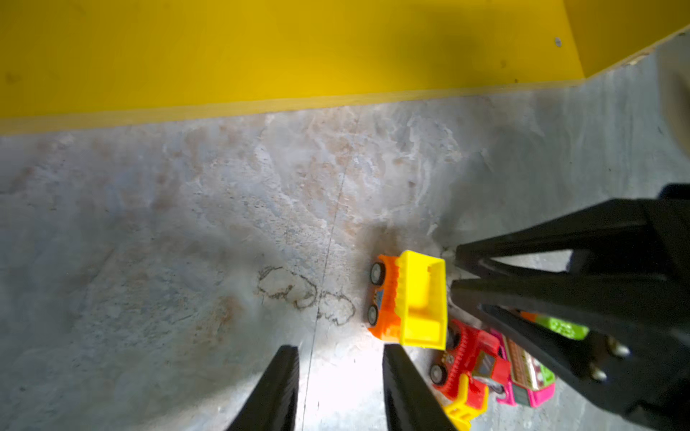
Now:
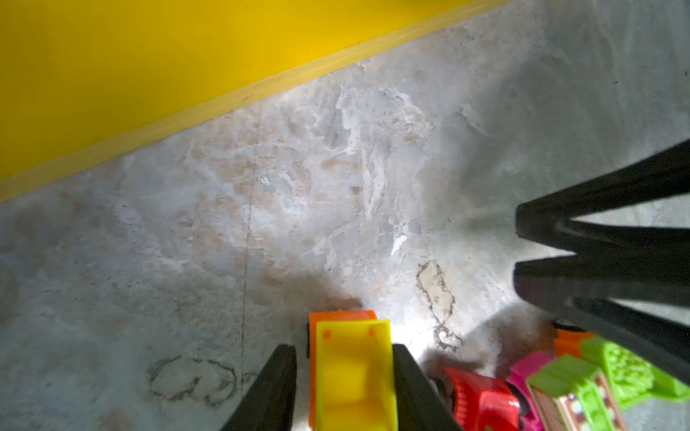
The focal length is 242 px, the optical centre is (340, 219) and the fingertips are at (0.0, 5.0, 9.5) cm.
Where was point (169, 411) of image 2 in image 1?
[268, 305]
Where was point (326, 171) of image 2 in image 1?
[394, 166]
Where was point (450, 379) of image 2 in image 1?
[457, 326]
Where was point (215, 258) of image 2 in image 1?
[316, 204]
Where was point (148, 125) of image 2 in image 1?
[293, 98]
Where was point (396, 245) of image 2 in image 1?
[430, 229]
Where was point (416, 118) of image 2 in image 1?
[454, 148]
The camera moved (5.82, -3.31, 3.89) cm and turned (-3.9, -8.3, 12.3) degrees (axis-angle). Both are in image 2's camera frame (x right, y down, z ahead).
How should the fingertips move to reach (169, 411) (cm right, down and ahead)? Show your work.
Match in image 1: (268, 305)
Lens distortion: small
Without the rotation = (268, 305) rotated by (3.9, 8.3, -12.3) degrees = (323, 294)
Disparity in x = 323 - 169 = 154 px
Pixels from centre = 323 - 340 = -17 px
Depth = (focal length * move right - pixels from centre * move ahead) / disparity = (242 * 5.82 - (-17) * 3.89) / 154 = (1408.44 - (-66.13)) / 154 = 1474.57 / 154 = 9.6 cm
Right of the camera: about -6.8 cm
Down from the camera: about 7.2 cm
From the fingertips = (right, down, depth) - fingertips = (-6.8, 7.2, 9.6) - (0.0, 5.0, 9.5) = (-6.8, 2.2, 0.1) cm
Between the fingers? no
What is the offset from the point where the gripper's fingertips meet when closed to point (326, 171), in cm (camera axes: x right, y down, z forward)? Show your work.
Match in image 1: (394, 166)
Lens distortion: small
Without the rotation = (394, 166) rotated by (3.9, 8.3, -12.3) degrees = (418, 131)
Disparity in x = 418 - 326 = 92 px
Pixels from centre = 418 - 340 = 78 px
Depth = (focal length * move right - pixels from centre * move ahead) / disparity = (242 * 5.82 - 78 * 3.89) / 92 = (1408.44 - 303.42) / 92 = 1105.02 / 92 = 12.0 cm
Right of the camera: about -0.7 cm
Down from the camera: about -2.2 cm
From the fingertips = (right, down, depth) - fingertips = (-0.7, -2.2, 12.0) - (0.0, 5.0, 9.5) = (-0.7, -7.2, 2.5) cm
Between the fingers? no
